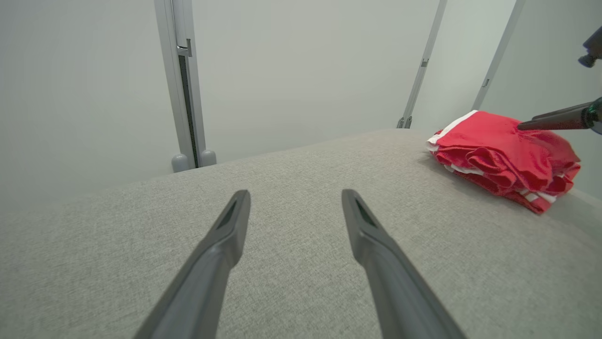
- What depth does the camera see point (434, 248) at? Roughly is fine. Say it as you would aloud.
- eight inches
- How far is it from point (434, 248) over to point (62, 239)? Roughly is fine. Say it as you would aloud.
- twelve inches
- Could you estimate how far point (516, 51) is from the camera? Roughly is fine. Say it as you would aloud.
- thirty-five inches
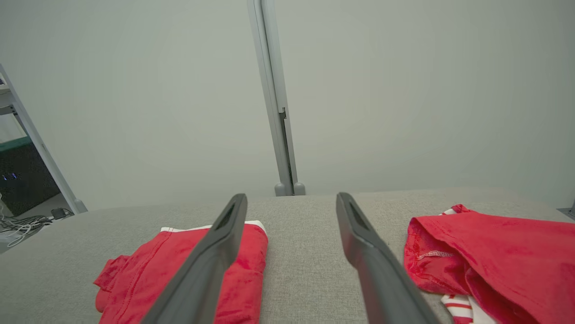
- What depth does the camera see point (487, 137) at? Roughly is fine. Say it as you would aloud.
- twenty-six inches
- How far is it from point (298, 113) over to point (448, 266)? Roughly is fine. Say it as you would aloud.
- twenty-three inches
- Could you estimate how far point (444, 114) is from the camera? Roughly is fine. Say it as you would aloud.
- twenty-five inches
